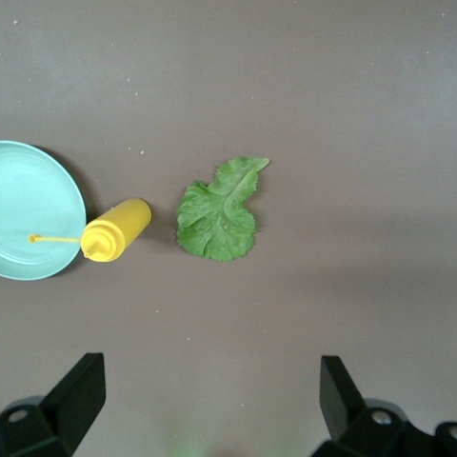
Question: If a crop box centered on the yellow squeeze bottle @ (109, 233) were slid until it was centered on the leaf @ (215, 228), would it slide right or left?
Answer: right

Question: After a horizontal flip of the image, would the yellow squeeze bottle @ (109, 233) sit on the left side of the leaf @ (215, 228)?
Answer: no

